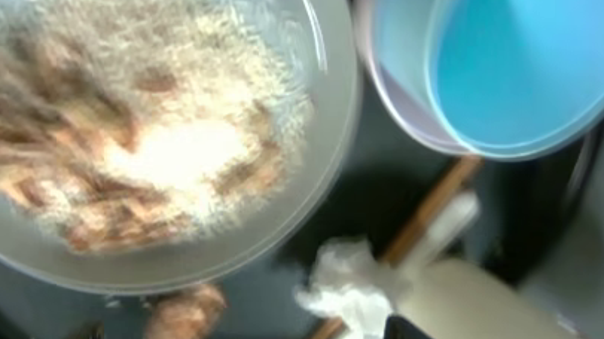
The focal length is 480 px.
What is the depth value of the surface at (213, 51) in inches? Just the number. Answer: 8
how far apart the surface at (429, 63) and the surface at (403, 275)
Report lengths in inches. Just the number. Answer: 7
How long would a straight line from the surface at (213, 51) to the surface at (574, 315) be in inches? Just the number. Answer: 11
From where this photo was taken, how far away is the surface at (171, 98) in inches? Just the number. Answer: 8
How far is the surface at (18, 211) from me, looking through this camera in inches? Just the number. Answer: 8
As seen in the photo, which lies farther from the camera: the surface at (527, 321) or the surface at (403, 275)? Answer: surface at (403, 275)
